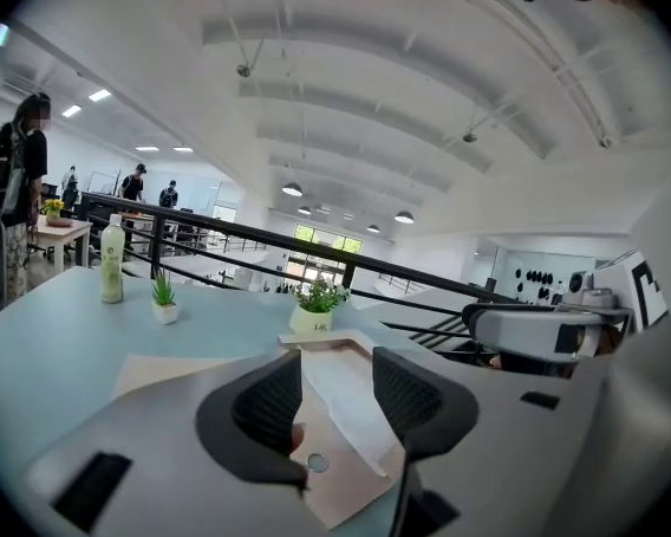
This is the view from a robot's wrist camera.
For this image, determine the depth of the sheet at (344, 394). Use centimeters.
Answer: 29.6 cm
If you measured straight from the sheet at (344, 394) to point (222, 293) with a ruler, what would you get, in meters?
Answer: 0.543 m
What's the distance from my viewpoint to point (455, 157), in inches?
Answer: 122.0 in
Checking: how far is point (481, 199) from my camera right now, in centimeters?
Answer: 360.3 cm
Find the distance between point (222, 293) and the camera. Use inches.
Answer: 23.4 in
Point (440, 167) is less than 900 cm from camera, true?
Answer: Yes
